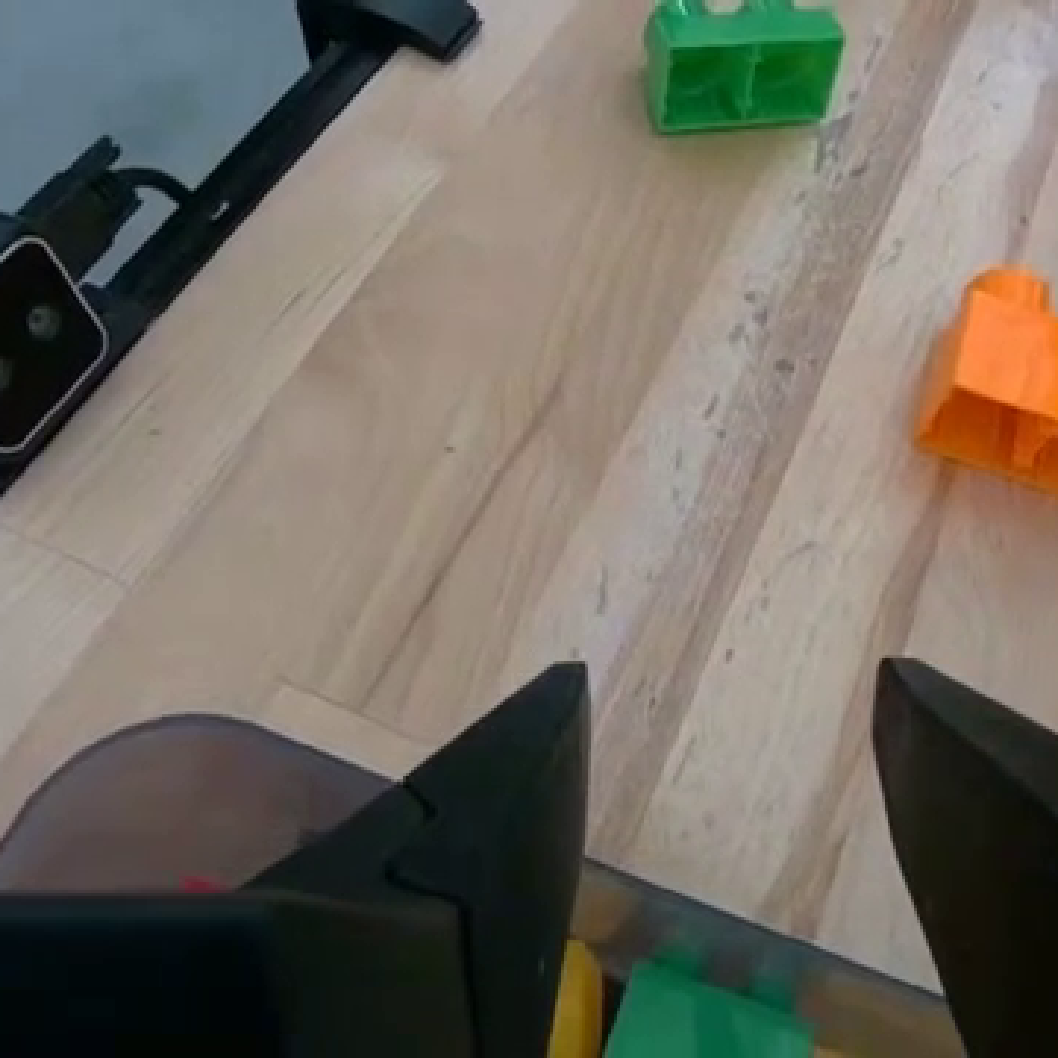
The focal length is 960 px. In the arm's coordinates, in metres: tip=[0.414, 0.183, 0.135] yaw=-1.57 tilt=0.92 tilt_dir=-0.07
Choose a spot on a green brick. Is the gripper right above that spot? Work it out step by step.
Green brick: pixel (739, 63)
Where the gripper would land: (633, 907)
Gap right in the picture ≈ 0.032 m
Gap up in the picture ≈ 0.262 m
Picture right, in the arm's axes = (cos(yaw), sin(yaw)) = (cos(-1.57), sin(-1.57)) = (0.001, -1.000)
Picture up, in the arm's axes = (-sin(yaw), cos(yaw)) = (1.000, 0.001)
Move = gap right × picture right + gap up × picture up = 0.032 × (0.001, -1.000) + 0.262 × (1.000, 0.001) = (0.262, -0.032) m
New position = tip + move = (0.414, 0.183) + (0.262, -0.032) = (0.676, 0.151) m
Length of the move = √(0.262² + (-0.032)²) = 0.264 m
Lined up (within 0.02 m)? 0.264 ≥ 0.02, so no
